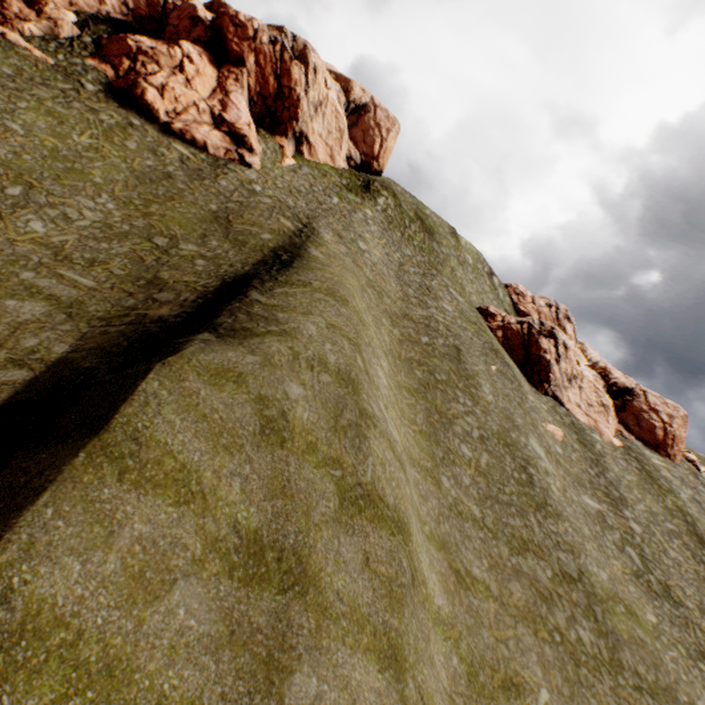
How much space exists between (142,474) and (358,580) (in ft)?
20.4

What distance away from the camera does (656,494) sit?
111ft

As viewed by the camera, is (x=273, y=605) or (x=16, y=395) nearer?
(x=273, y=605)

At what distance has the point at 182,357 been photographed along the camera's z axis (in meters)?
12.6

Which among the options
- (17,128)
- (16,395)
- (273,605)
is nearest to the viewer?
(273,605)

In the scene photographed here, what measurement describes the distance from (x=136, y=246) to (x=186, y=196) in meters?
8.38

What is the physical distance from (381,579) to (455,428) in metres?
14.0

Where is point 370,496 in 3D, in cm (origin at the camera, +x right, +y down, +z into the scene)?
(61, 453, 1382)

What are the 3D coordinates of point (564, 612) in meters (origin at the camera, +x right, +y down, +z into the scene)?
(9.41, 11.39, 19.14)

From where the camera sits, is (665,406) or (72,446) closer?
(72,446)

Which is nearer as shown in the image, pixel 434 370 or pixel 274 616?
pixel 274 616

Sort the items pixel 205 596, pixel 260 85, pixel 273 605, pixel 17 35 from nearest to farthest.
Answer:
pixel 205 596 < pixel 273 605 < pixel 17 35 < pixel 260 85

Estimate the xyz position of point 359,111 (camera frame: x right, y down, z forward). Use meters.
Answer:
(1.02, -31.05, 52.65)

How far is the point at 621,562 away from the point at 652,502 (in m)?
10.4

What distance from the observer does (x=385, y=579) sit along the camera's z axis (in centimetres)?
1246

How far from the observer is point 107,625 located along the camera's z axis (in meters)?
8.06

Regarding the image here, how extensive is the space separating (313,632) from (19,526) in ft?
20.5

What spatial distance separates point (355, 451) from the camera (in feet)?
47.6

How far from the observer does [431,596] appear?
1468 cm

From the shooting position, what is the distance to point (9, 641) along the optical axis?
23.5 ft

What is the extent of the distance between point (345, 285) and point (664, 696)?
77.0ft

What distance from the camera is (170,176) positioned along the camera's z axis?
31.0 meters

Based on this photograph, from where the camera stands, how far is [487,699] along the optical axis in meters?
14.1
